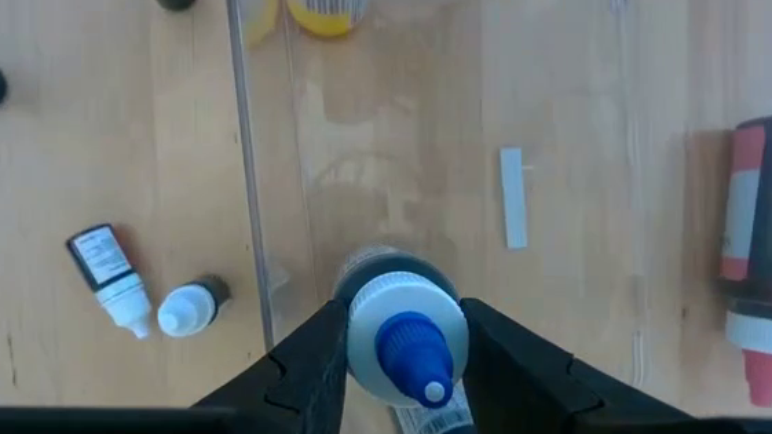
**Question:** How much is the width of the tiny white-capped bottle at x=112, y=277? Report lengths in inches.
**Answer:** 0.7

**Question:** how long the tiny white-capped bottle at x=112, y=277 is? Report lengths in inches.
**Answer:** 1.9

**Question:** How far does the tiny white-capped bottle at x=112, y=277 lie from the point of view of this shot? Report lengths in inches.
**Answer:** 6.8

